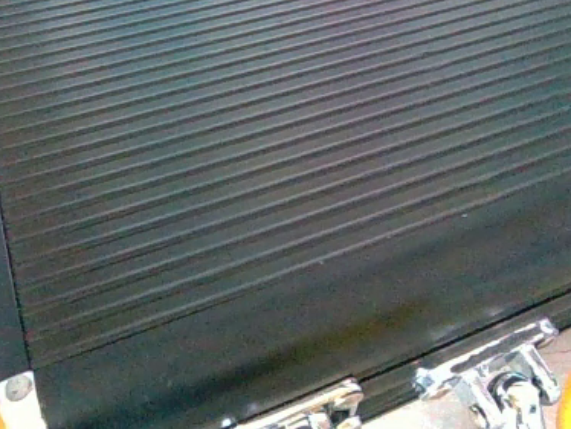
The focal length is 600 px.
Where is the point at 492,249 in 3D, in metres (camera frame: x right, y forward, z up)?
(0.039, 0.116, -0.006)

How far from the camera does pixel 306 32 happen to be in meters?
0.149

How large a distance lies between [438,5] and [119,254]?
0.108m

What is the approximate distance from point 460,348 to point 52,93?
104 millimetres

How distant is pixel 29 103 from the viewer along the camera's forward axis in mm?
130

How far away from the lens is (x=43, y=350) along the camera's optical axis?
0.095 meters

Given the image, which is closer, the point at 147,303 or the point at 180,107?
the point at 147,303

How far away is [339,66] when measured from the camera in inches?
5.56

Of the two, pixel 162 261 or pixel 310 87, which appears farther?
pixel 310 87

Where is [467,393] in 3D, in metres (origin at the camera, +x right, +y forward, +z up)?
(0.039, 0.134, -0.038)

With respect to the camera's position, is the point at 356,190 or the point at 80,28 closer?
the point at 356,190

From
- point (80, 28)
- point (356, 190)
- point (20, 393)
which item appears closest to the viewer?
point (20, 393)

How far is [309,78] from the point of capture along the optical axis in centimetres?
13.8

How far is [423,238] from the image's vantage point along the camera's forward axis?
114mm

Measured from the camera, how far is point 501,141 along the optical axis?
0.129 m

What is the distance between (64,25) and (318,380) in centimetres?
10.8

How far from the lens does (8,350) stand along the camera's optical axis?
0.095m

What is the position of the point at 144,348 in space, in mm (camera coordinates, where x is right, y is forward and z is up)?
(-23, 97, -22)

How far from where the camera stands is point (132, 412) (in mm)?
93

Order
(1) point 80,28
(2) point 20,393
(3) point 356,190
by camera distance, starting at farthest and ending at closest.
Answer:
(1) point 80,28, (3) point 356,190, (2) point 20,393

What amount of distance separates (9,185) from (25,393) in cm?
4.4

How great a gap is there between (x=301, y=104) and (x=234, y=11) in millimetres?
39

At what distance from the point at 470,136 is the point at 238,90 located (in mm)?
52
